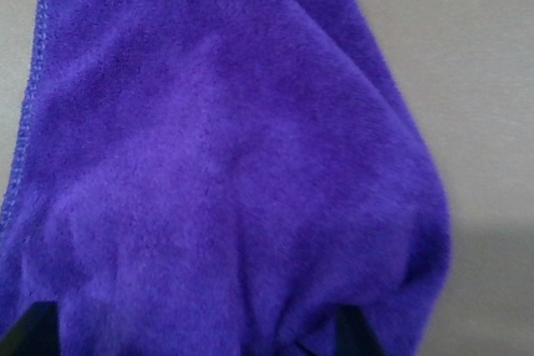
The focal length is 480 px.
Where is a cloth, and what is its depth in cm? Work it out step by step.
Position in the image: (218, 188)
Opposite edges: (17, 141), (450, 251)
Span in pixels = √((450 − 17)² + (251 − 141)²) = 447 px
Actual span ≈ 15.9 cm
Depth = focal length × actual span / span in pixels = 480 × 15.9 / 447 = 17.1 cm
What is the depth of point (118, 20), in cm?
17.9
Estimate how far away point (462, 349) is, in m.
0.165
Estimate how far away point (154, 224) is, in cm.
15.9
